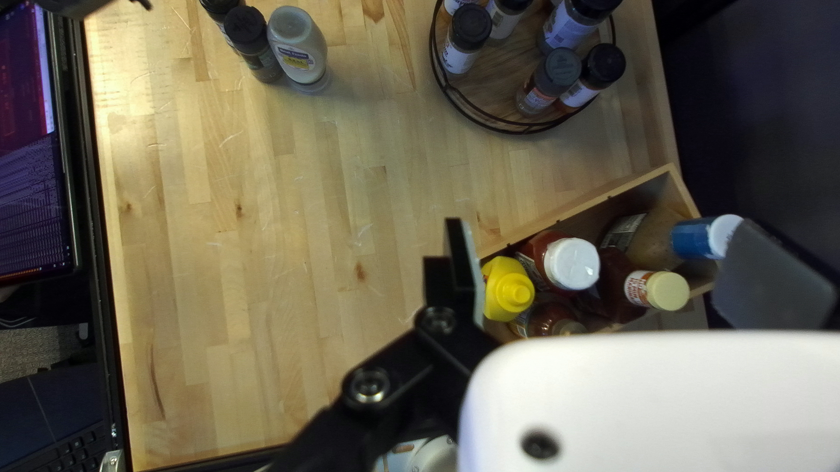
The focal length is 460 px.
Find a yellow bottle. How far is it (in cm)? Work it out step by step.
Position in the image: (509, 290)
Opposite edges: (506, 257), (511, 320)
Apparent size = √((511 - 506)² + (320 - 257)²) = 63 px
Actual size ≈ 6.8 cm
Distance = focal length · actual size / apparent size = 460 · 6.8 / 63 = 49.7 cm
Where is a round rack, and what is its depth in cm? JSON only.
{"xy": [479, 91], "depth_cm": 59.7}
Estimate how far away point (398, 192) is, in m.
0.606
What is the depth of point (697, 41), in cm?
79.4
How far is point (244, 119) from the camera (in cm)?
59.4
